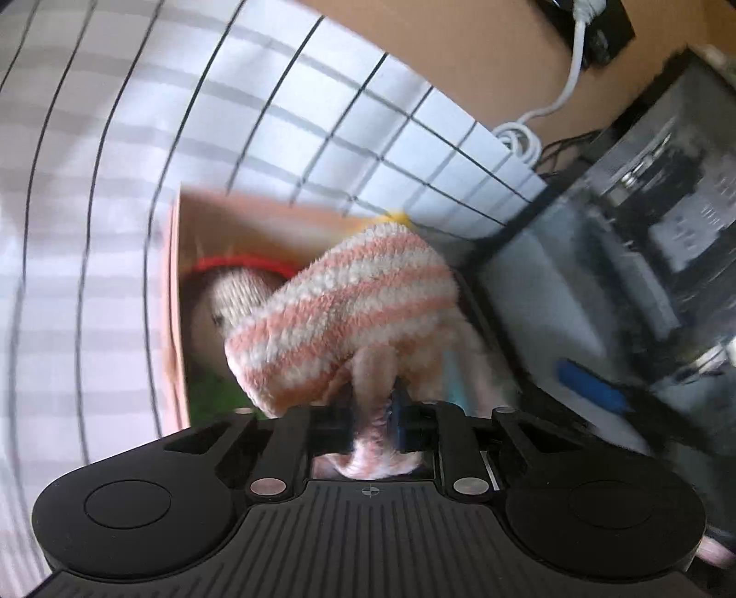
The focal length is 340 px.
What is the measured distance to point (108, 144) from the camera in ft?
0.468

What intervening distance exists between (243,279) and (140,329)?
0.082 m

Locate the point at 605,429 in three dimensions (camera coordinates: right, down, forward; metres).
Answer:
(0.223, 0.119, 0.259)

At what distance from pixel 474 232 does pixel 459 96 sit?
14.4cm

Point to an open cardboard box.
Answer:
(177, 294)

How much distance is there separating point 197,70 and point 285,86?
57 millimetres

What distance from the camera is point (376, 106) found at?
0.672 ft

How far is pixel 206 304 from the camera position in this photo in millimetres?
159

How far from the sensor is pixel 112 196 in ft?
0.535

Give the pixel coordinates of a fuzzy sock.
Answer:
(340, 313)

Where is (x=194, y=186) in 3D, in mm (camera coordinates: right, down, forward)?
(-114, -76, 193)

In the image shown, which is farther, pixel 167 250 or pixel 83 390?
pixel 167 250

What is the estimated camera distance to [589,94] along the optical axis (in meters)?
0.277

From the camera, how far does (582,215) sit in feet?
0.928

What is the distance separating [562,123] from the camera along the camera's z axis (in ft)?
0.980

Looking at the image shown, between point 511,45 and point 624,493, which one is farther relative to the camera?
point 511,45

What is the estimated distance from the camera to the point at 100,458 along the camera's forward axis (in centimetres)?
12.7

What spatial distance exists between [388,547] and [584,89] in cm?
42.4

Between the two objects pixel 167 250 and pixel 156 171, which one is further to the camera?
pixel 167 250
